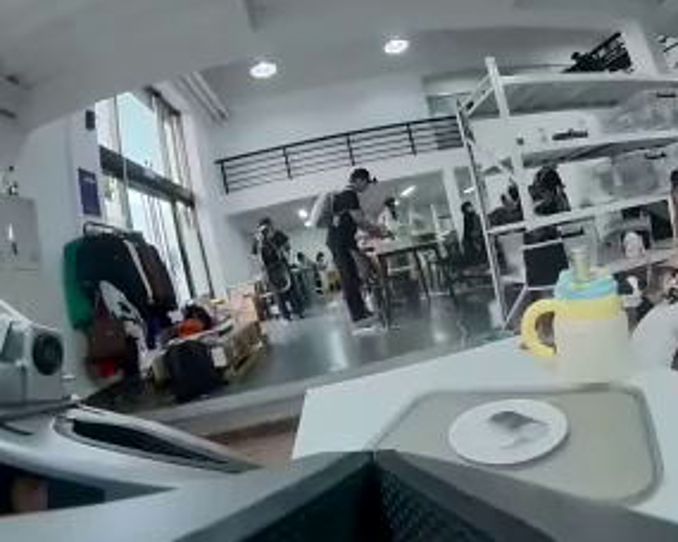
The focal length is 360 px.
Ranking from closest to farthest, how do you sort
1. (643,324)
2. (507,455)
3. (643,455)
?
(643,455) < (507,455) < (643,324)

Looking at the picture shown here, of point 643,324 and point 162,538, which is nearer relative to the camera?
point 162,538

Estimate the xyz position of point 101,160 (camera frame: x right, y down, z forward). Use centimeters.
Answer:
(-274.5, -125.8, 373.3)

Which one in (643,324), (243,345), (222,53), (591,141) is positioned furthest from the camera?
(243,345)

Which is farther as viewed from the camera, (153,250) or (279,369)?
(153,250)

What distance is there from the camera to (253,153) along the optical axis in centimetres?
531.2

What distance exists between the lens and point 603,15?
7.230ft

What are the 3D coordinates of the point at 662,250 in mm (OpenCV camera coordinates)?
(2050, -139, 1773)

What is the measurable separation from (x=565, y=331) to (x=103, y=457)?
56.7 cm

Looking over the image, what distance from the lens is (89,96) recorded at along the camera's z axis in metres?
2.189

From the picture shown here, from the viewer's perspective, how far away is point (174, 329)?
2.823 metres

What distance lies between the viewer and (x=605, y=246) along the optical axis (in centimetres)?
199.4

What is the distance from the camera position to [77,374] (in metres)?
2.413

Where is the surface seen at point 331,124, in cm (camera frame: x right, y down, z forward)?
(-13.5, -220.8, 524.8)

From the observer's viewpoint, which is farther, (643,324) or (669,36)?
(669,36)

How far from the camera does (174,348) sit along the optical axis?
2.443 m

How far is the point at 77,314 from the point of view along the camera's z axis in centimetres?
251.7

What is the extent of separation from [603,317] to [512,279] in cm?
191.9

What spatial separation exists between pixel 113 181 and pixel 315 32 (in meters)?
3.156

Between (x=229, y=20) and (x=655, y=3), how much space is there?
3758 mm

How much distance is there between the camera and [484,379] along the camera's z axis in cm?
60.4

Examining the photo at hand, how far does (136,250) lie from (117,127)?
93.60 inches

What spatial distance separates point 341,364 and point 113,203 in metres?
3.366
